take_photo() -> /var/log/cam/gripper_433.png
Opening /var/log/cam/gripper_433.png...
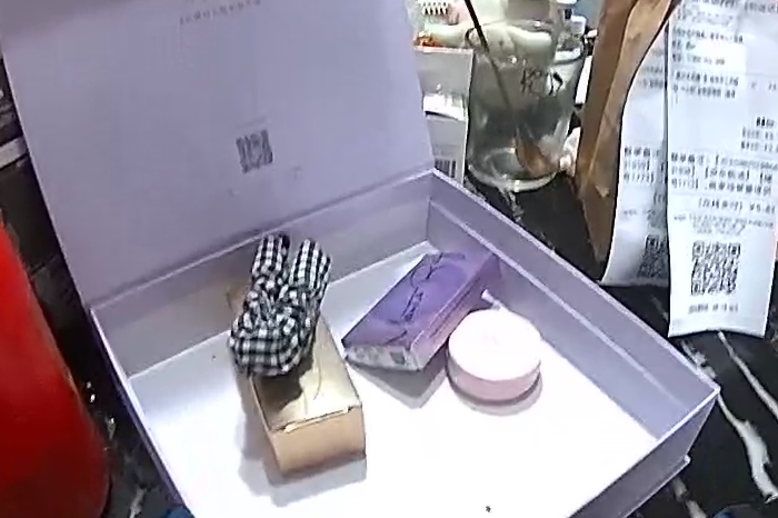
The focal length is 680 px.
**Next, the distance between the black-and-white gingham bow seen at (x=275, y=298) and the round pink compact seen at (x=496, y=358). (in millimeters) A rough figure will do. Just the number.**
115

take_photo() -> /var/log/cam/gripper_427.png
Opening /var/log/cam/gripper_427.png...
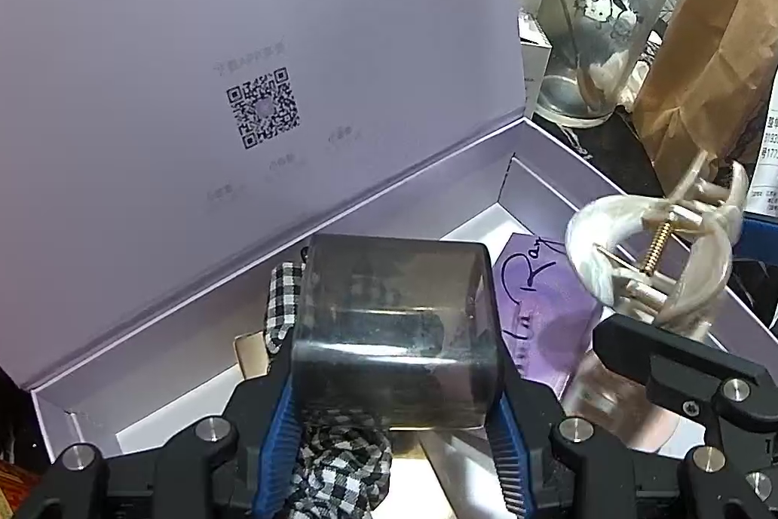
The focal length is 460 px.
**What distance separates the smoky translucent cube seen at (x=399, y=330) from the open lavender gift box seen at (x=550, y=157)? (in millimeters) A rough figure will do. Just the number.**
124

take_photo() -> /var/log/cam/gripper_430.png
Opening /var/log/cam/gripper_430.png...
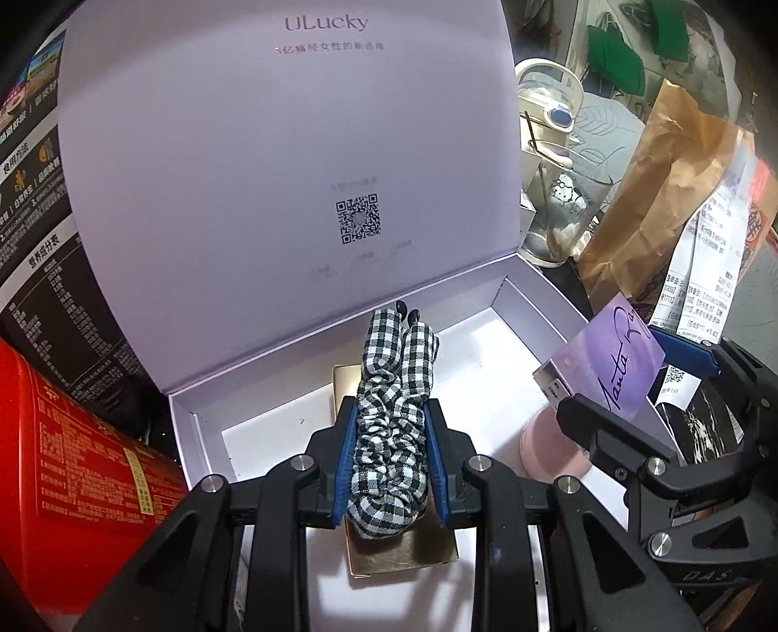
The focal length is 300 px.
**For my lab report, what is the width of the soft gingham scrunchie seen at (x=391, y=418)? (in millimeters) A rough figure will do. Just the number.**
25

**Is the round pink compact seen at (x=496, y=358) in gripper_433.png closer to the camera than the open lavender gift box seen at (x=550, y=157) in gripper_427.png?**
no

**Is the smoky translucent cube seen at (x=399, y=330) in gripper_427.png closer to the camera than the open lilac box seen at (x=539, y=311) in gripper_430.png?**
yes

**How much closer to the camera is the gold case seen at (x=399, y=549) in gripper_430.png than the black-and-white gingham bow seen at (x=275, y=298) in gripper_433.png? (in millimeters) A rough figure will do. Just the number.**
221

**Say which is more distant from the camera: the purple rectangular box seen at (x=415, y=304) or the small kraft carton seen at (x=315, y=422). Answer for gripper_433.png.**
purple rectangular box

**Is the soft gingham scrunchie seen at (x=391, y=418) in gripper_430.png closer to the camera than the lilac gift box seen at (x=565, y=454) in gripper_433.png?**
yes

